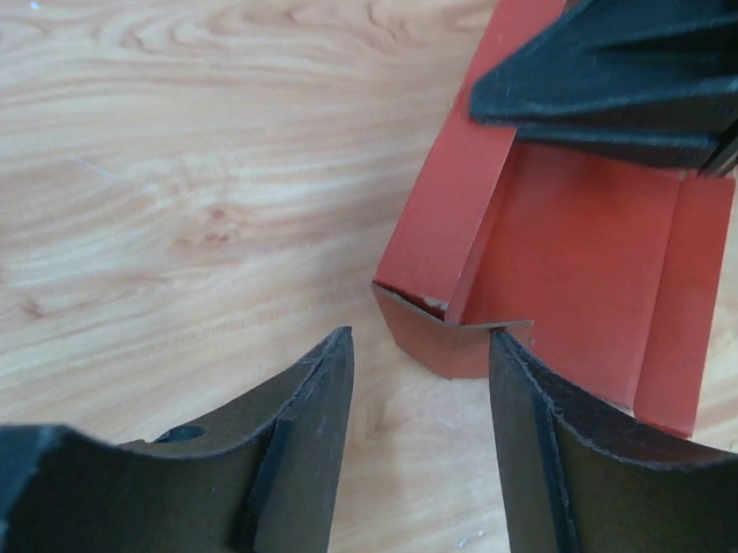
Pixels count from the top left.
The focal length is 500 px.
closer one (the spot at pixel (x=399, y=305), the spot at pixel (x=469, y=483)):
spot at pixel (x=399, y=305)
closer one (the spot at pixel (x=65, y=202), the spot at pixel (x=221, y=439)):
spot at pixel (x=221, y=439)
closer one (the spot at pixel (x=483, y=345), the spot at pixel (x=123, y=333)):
spot at pixel (x=483, y=345)
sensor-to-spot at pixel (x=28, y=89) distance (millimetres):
231
